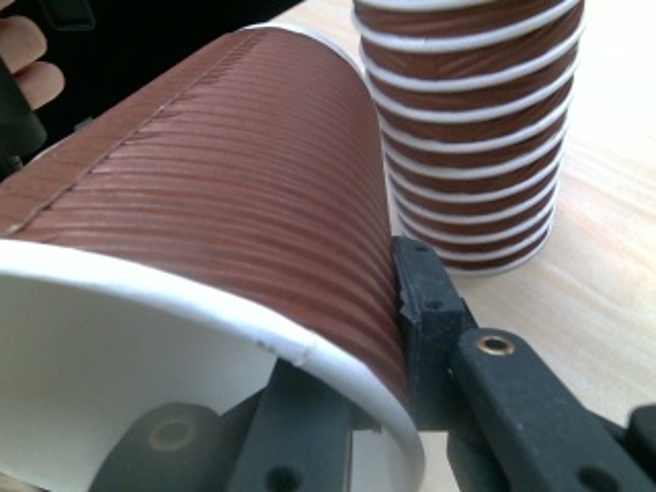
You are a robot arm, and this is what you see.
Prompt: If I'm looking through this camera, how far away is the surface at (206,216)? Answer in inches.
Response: around 2.6 inches

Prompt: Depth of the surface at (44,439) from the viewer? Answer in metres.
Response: around 0.122 metres

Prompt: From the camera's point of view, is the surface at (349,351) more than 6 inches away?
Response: no

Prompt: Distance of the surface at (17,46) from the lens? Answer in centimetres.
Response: around 18.4 centimetres

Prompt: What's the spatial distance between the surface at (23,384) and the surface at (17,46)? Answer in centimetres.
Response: around 14.4 centimetres

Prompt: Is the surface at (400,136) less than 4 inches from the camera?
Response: no

